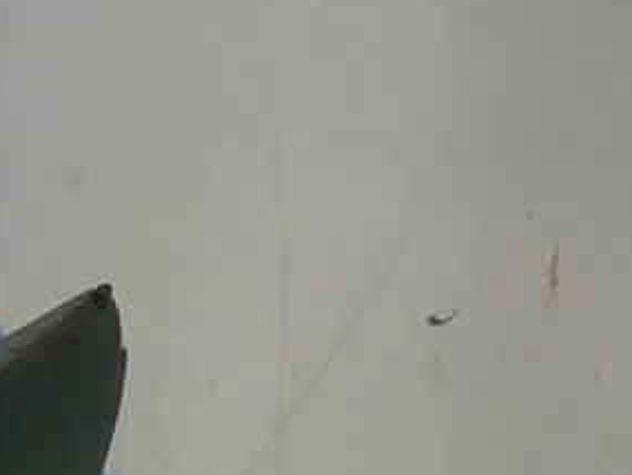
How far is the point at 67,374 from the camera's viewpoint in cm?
12.6

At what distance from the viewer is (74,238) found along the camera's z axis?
462 mm

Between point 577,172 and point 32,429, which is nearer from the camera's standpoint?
point 32,429

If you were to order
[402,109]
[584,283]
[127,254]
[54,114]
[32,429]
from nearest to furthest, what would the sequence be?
[32,429], [584,283], [402,109], [127,254], [54,114]

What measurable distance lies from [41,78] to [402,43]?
0.205 m

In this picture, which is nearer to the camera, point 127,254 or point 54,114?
point 127,254

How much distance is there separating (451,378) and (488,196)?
0.070 m

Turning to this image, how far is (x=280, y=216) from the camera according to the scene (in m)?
0.407

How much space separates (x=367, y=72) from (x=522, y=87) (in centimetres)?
7.1

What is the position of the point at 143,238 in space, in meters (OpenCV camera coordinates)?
(-0.077, 0.000, 0.441)

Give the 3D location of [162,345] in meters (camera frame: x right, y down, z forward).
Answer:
(-0.064, 0.046, 0.420)

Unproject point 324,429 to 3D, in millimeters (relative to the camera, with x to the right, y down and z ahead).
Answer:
(4, 73, 372)

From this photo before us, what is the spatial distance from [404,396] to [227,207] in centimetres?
12.0

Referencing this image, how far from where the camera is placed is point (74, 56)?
19.49 inches

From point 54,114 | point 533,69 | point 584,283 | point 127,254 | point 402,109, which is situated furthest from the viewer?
point 54,114

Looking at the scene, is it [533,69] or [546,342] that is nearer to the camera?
[546,342]

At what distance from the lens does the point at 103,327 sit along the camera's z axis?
141mm

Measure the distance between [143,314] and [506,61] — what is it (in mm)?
191

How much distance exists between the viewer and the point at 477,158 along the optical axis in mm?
369

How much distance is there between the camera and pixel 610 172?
34.1cm

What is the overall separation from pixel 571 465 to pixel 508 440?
0.024 m

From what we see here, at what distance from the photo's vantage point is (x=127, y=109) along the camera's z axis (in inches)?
18.39

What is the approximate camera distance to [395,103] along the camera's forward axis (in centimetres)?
39.4
